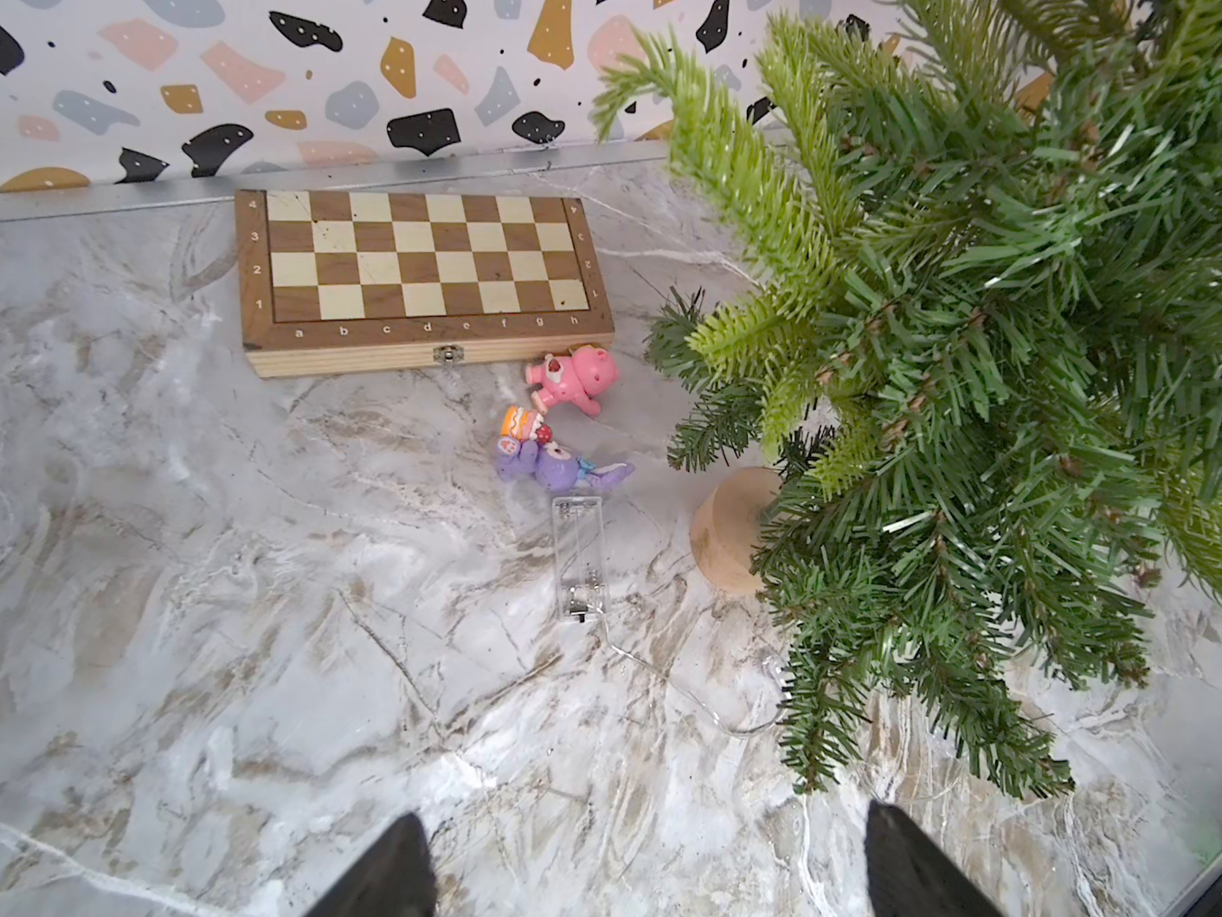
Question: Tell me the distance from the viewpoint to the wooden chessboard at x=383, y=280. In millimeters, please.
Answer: Approximately 393 mm.

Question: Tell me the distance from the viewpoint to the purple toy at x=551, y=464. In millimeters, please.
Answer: Approximately 383 mm.

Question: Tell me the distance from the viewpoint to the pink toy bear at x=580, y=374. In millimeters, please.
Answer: Approximately 418 mm.

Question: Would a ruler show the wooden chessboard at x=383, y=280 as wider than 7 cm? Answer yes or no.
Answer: Yes

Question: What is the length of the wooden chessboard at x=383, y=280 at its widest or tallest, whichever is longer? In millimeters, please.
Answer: It's 234 mm long.

